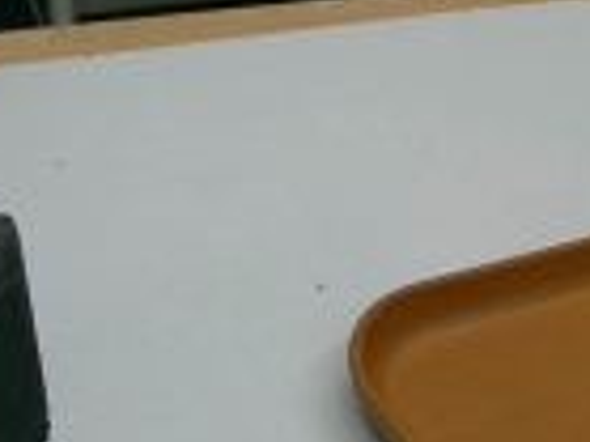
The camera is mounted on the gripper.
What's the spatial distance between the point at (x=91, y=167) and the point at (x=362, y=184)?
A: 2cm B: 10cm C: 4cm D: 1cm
B: 10cm
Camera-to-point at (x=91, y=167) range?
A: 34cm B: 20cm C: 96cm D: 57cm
A: 34cm
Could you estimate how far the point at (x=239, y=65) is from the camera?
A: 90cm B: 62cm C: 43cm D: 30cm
C: 43cm
